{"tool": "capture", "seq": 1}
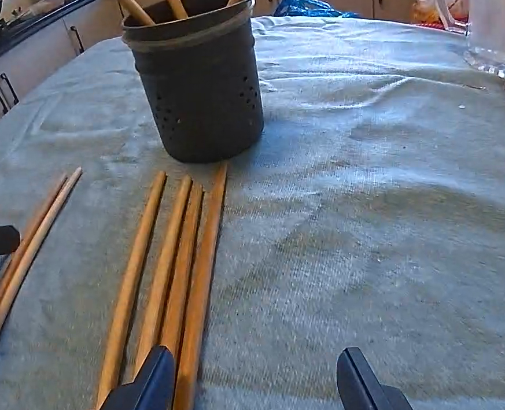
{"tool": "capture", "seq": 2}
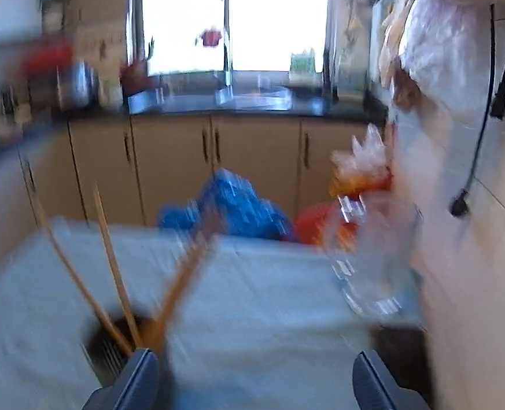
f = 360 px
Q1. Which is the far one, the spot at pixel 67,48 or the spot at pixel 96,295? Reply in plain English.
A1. The spot at pixel 67,48 is further.

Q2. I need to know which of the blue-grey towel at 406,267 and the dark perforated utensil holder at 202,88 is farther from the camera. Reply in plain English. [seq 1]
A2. I think the dark perforated utensil holder.

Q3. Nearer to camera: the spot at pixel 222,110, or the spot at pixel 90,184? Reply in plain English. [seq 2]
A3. The spot at pixel 222,110 is closer to the camera.

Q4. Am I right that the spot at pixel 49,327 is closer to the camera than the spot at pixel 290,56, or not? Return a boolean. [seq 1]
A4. true

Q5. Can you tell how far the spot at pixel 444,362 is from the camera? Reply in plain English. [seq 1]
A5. I'd estimate 12.1 cm.

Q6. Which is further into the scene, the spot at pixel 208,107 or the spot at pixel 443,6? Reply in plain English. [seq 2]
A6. Farther: the spot at pixel 208,107

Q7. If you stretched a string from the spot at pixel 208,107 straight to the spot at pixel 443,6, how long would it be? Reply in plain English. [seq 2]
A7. 110.9 cm

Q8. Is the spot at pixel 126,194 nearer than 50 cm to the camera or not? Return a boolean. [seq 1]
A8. true

